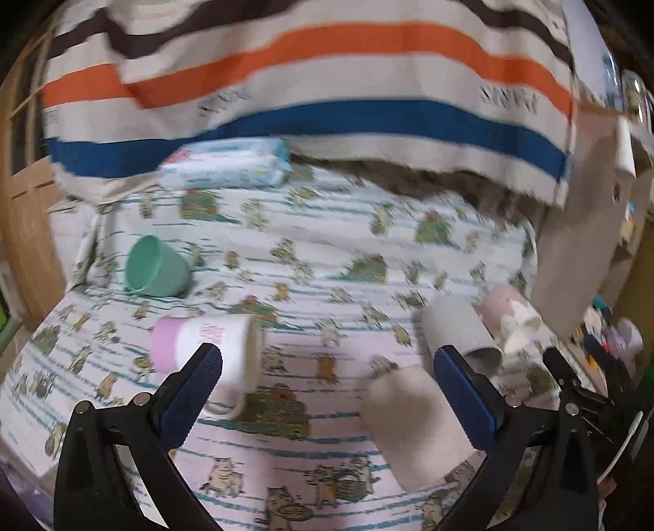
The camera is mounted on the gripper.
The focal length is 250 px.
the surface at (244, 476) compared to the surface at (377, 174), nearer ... surface at (244, 476)
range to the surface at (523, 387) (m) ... 0.255
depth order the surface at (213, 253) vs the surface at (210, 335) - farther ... surface at (213, 253)
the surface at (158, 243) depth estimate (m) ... 0.323
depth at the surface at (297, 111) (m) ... 0.355
